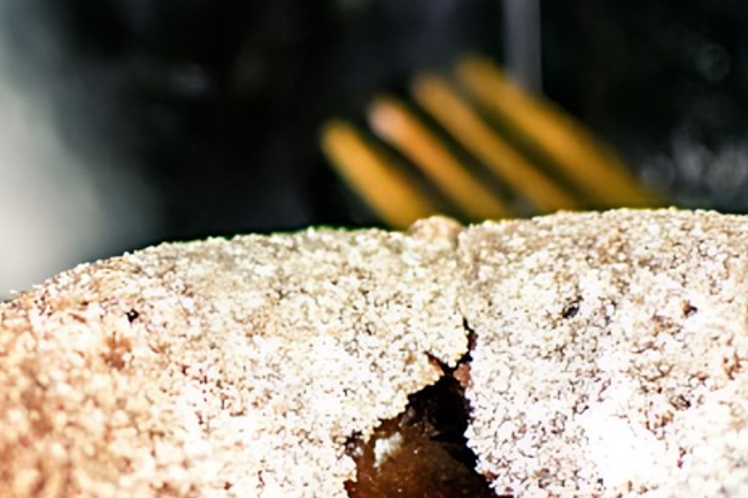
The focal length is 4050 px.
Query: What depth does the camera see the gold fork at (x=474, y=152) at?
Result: 258 mm.
